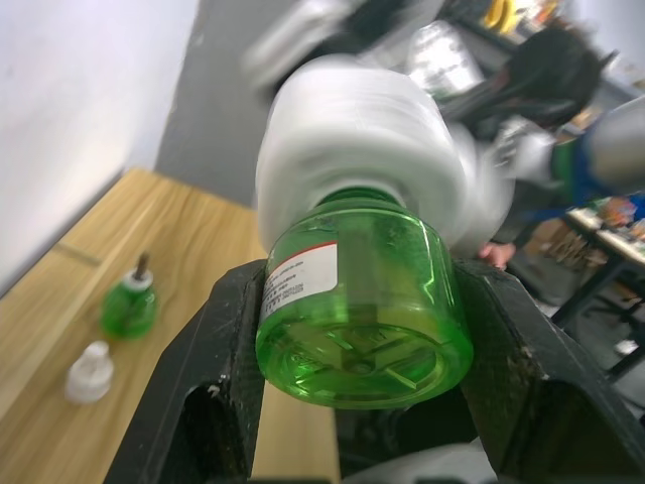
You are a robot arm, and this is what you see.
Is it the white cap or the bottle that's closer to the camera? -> bottle
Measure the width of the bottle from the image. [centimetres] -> 3.7
